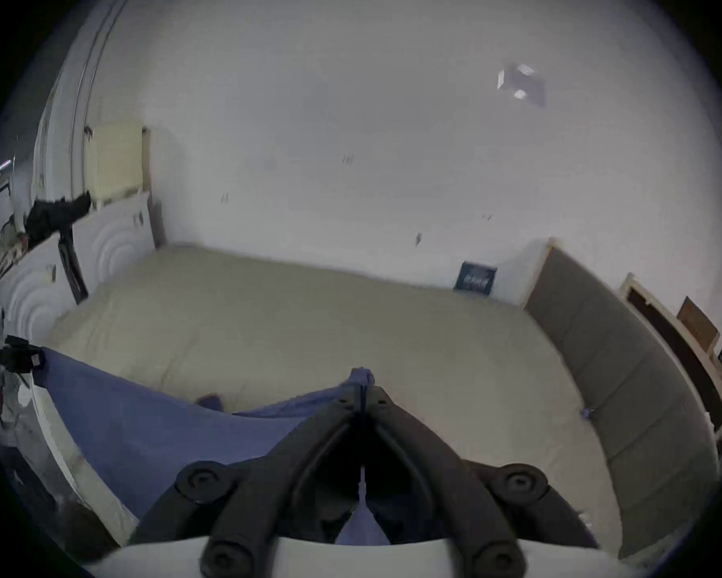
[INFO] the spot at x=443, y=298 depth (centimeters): 89.0
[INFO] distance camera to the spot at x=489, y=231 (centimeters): 85.6
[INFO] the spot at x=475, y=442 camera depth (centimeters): 36.8
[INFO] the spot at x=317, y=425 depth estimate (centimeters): 7.6
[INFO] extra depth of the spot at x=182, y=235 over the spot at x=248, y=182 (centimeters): 20.3
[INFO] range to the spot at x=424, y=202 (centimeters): 85.5
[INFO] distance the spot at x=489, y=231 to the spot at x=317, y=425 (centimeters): 101.1
